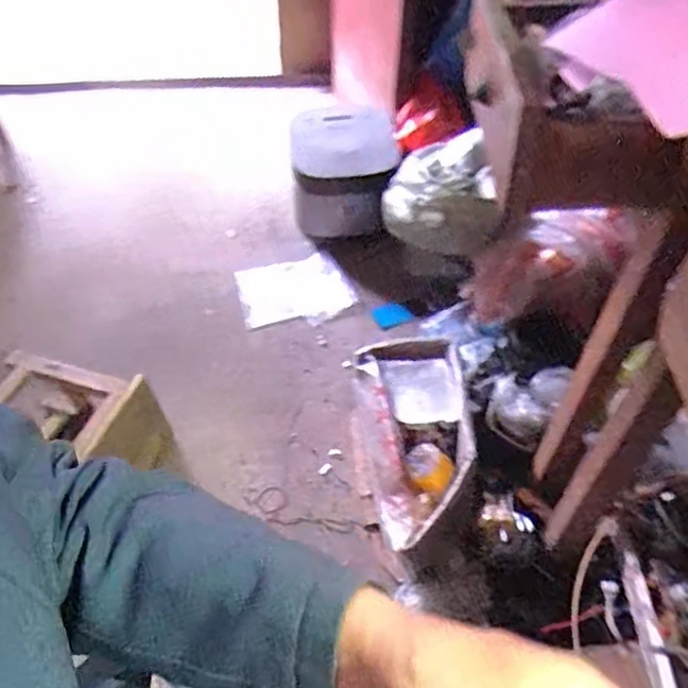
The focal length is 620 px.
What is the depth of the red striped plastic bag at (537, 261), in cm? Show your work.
Endpoints: (473, 262), (624, 262)
Real size: about 28.6 cm
Size in the image = 624 - 473 = 151 px
Distance from the camera = focal length * real size / size in the image = 620 * 28.6 / 151 = 117.4 cm
